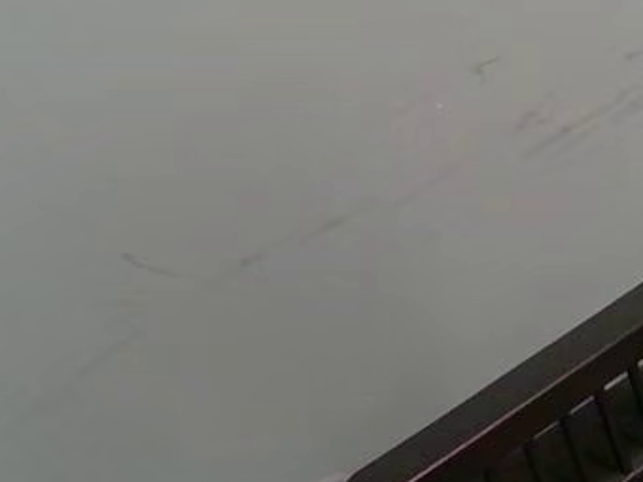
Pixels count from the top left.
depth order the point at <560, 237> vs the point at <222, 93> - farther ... The point at <560, 237>
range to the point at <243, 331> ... 45.1 cm
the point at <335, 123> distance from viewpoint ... 43.7 cm
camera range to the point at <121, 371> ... 43.6 cm
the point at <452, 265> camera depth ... 48.6 cm
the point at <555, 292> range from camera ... 51.8 cm
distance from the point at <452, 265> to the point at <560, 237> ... 8.5 cm
